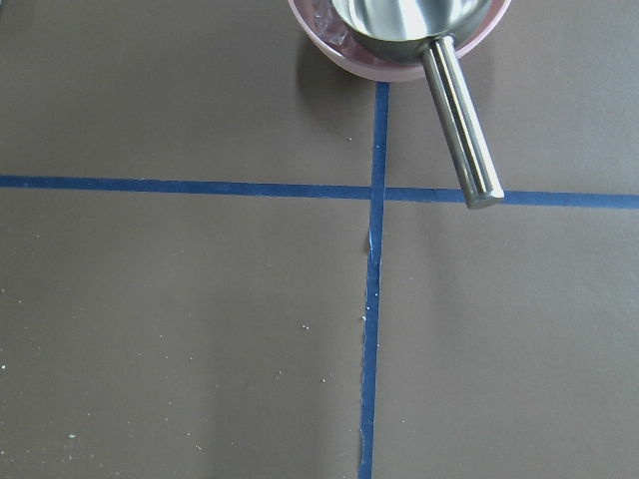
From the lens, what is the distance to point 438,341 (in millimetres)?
342

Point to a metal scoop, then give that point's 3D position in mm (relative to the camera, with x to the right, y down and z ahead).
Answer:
(454, 109), at (71, -68, 245)

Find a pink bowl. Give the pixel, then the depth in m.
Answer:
(334, 51), 0.302 m

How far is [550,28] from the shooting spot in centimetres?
34.6

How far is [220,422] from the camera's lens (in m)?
0.354

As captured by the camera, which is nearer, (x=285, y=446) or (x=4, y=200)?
(x=285, y=446)

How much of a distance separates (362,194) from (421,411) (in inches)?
6.59

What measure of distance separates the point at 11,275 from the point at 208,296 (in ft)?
0.548

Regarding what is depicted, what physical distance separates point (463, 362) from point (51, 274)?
0.331 meters

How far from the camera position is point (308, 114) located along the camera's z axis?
1.182 feet

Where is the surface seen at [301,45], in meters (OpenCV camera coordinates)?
(-0.016, -0.152, 0.364)

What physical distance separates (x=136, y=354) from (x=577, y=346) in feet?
1.089

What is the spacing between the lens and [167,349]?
0.361m

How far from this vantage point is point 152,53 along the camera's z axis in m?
0.376

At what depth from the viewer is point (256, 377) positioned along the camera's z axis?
0.353 metres

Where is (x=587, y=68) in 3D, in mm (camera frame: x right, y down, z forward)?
(198, -126, 342)

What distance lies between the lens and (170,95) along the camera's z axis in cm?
37.2

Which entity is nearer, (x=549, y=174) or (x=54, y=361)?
(x=549, y=174)
